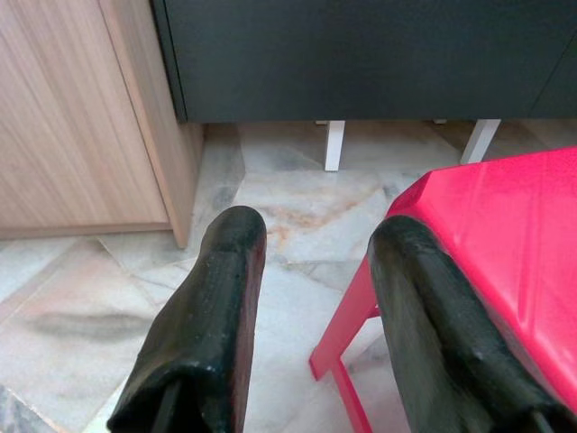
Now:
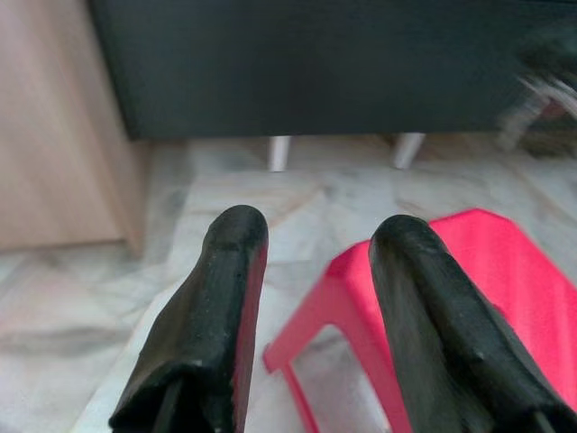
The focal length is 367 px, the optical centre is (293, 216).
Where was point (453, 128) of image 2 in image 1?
[535, 115]
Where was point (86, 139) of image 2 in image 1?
[131, 96]
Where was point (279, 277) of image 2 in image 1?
[332, 276]
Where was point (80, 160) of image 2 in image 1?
[125, 122]
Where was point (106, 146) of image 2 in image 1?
[153, 112]
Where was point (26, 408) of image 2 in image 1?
[52, 390]
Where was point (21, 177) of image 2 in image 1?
[69, 140]
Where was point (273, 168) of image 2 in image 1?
[326, 167]
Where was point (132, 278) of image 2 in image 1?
[174, 268]
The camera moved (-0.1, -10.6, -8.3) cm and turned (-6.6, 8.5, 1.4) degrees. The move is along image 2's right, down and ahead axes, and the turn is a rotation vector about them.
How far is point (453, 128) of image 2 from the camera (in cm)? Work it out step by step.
Match in image 1: (535, 115)
Lens distortion: small
Corrected for the turn = (535, 115) rotated by (6.6, -8.5, -1.4) degrees = (468, 73)
Shift in y = 73 - 128 = -55 px
Pixels from centre = 73 - 216 = -143 px
Depth = (focal length * move down - pixels from centre * move ahead) / shift = (367 * (-10.6) - (-143) * (-8.3)) / (-55) = (-3890.2 - 1186.9) / (-55) = -5077.1 / (-55) = 92.3 cm
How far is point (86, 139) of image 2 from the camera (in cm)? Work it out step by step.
Match in image 1: (131, 96)
Lens distortion: small
Corrected for the turn = (131, 96) rotated by (6.6, -8.5, -1.4) degrees = (47, 40)
Shift in y = 40 - 139 = -99 px
Pixels from centre = 40 - 216 = -176 px
Depth = (focal length * move down - pixels from centre * move ahead) / shift = (367 * (-10.6) - (-176) * (-8.3)) / (-99) = (-3890.2 - 1460.8) / (-99) = -5351 / (-99) = 54.1 cm
